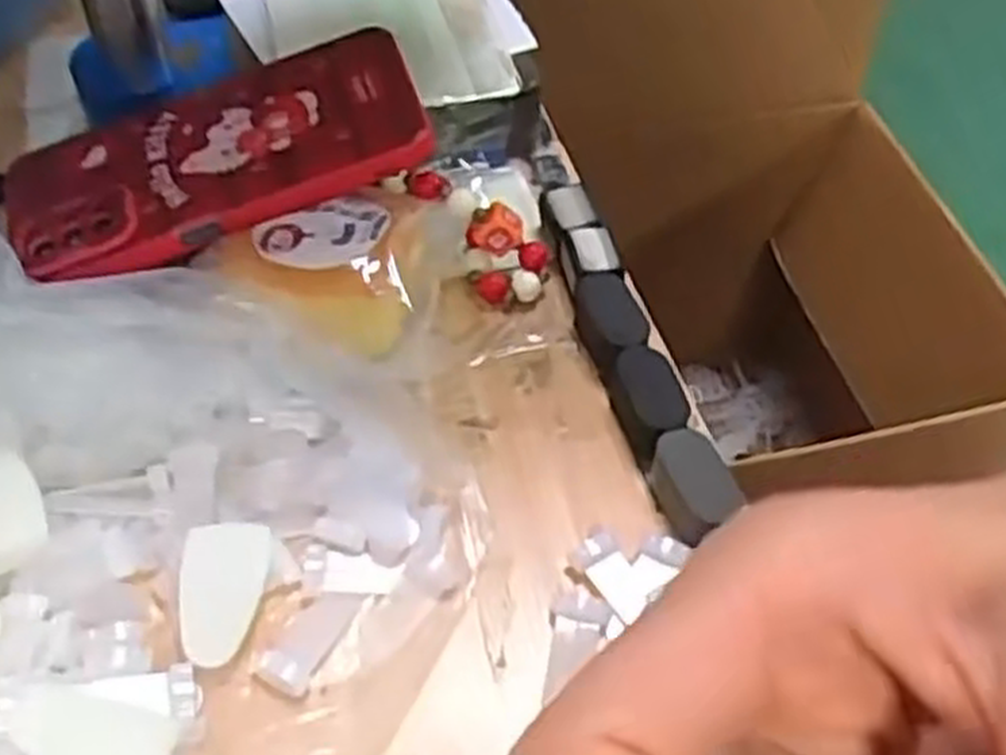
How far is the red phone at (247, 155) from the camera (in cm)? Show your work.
Edges: (10, 242), (416, 87)
Physical size across the line of sight ≈ 16.6 cm
Size in pixels = √((416 - 10)² + (242 - 87)²) = 435 px
Focal length ≈ 1050 px
Distance = focal length × physical size / size in pixels = 1050 × 16.6 / 435 = 40.1 cm
